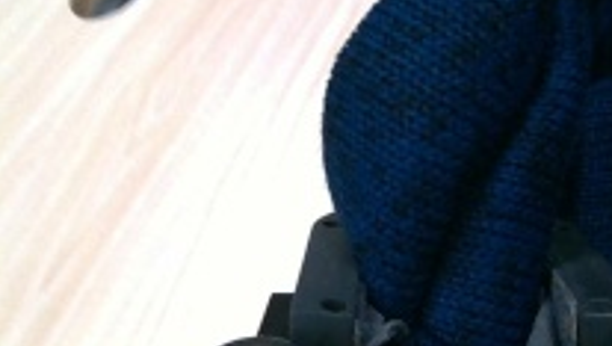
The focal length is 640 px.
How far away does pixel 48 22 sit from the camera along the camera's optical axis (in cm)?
40.9

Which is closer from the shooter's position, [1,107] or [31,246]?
[31,246]

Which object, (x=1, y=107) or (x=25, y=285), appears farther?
(x=1, y=107)

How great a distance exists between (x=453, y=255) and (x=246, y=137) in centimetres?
22.5

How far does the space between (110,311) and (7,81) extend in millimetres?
180

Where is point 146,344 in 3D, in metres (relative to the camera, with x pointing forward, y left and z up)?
(0.263, 0.063, -0.069)

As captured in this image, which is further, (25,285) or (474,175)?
(25,285)

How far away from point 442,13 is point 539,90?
0.71 inches

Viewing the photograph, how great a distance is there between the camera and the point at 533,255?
0.08m

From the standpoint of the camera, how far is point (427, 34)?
0.270 feet

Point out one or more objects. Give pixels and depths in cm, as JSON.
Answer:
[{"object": "bunched navy knit garment", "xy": [501, 173], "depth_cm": 8.5}]

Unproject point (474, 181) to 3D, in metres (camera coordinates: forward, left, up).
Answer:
(0.085, -0.023, -0.001)

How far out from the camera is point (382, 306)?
0.279ft

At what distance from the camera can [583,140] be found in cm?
9.4

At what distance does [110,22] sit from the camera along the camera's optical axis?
0.39 m

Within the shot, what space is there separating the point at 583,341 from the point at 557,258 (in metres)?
0.02

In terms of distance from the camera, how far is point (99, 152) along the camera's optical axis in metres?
0.33

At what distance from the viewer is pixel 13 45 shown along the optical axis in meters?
0.41
